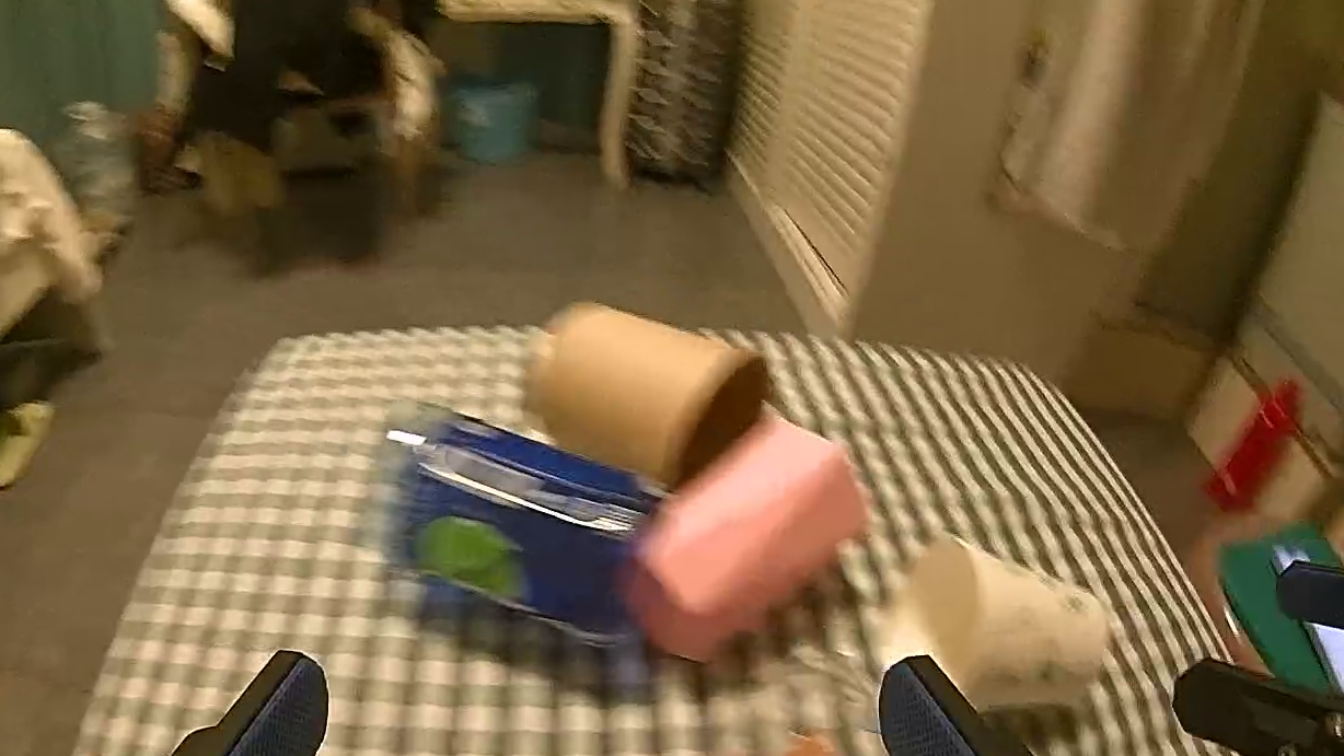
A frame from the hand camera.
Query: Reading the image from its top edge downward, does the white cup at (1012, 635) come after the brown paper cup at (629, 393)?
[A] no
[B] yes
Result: B
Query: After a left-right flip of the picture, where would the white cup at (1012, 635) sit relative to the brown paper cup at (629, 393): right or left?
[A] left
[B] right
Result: A
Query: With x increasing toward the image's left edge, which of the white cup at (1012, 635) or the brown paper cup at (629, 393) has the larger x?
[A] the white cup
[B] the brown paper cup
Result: B
